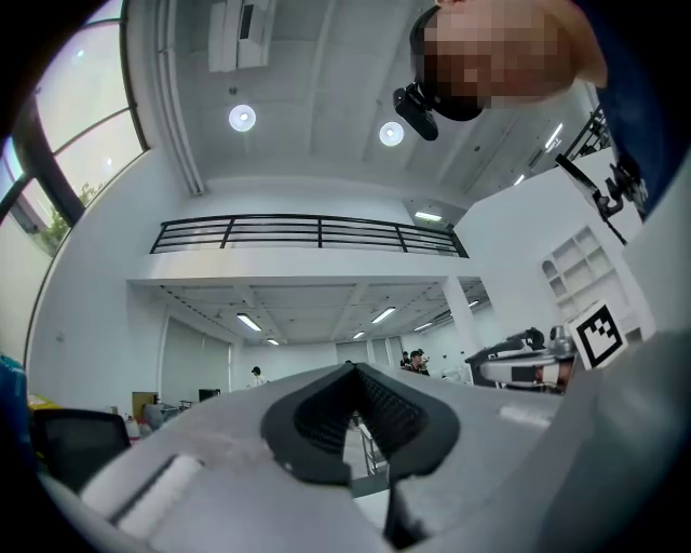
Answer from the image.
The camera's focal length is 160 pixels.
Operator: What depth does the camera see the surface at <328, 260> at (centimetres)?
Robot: That's 214.8 cm.
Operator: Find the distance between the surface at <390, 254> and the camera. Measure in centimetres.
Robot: That's 242.5 cm.
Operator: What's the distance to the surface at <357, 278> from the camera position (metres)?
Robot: 2.223 m, roughly.
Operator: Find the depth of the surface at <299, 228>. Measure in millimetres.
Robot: It's 2562 mm away.
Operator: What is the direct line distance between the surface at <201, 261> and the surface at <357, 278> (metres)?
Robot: Roughly 2.167 m in a straight line.
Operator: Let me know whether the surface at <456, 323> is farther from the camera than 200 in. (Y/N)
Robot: N
